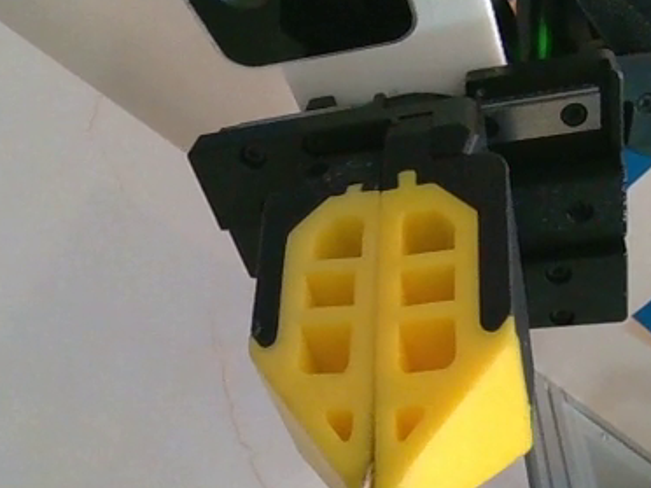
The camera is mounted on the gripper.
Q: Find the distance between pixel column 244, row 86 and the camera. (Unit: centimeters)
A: Around 67.5 centimeters.
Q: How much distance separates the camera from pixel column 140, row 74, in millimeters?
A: Around 681 millimeters.
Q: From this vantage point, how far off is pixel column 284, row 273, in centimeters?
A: Around 13.9 centimeters.
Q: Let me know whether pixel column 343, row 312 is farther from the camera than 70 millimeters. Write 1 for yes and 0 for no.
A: 1
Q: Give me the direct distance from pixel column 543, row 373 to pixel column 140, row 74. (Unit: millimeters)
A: Around 553 millimeters.
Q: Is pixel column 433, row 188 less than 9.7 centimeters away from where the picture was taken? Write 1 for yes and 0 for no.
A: 0
